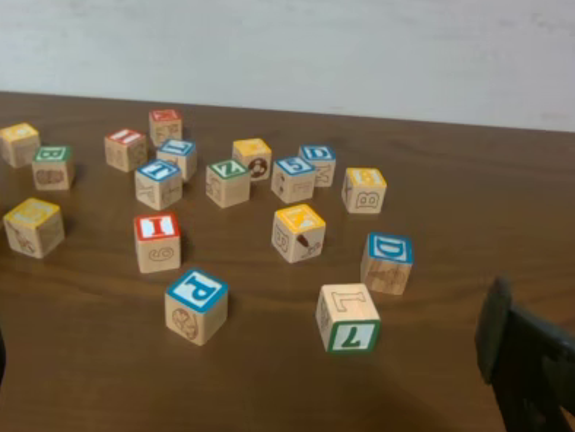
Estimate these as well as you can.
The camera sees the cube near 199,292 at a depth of 0.29 m.
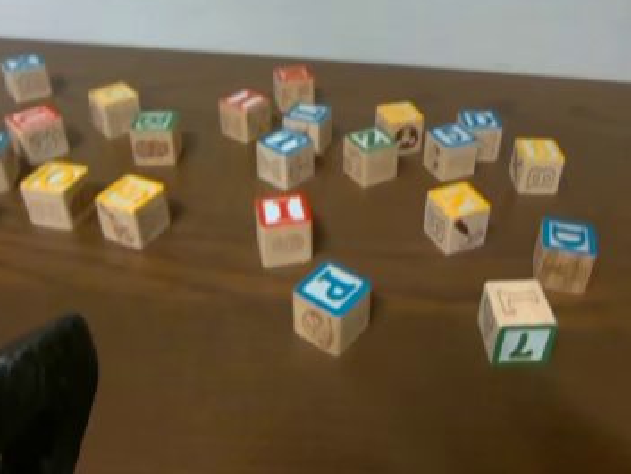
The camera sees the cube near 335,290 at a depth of 0.29 m.
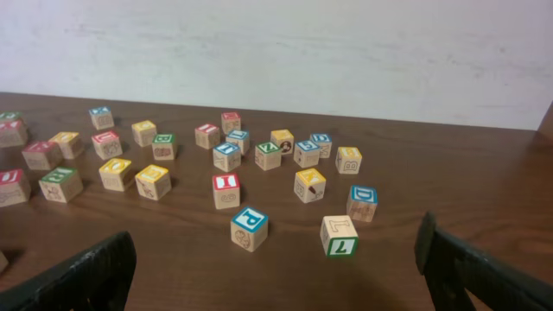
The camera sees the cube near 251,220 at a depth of 0.29 m.
